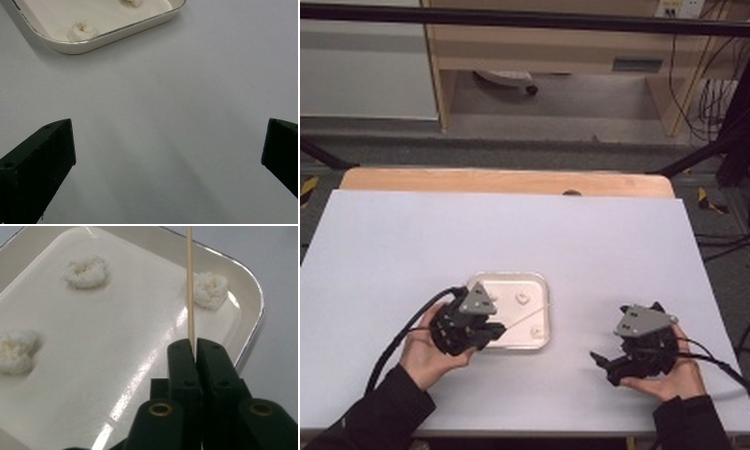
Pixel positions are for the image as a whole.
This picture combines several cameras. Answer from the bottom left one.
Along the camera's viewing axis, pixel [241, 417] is 2.6 in out.
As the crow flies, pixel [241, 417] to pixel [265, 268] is 5.8 in.
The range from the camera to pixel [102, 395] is 5.9 in.
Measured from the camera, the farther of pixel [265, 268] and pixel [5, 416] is pixel [265, 268].
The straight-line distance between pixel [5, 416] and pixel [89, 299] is 3.1 in.
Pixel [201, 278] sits 6.6 in from the camera.
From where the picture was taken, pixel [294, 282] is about 7.1 in away.
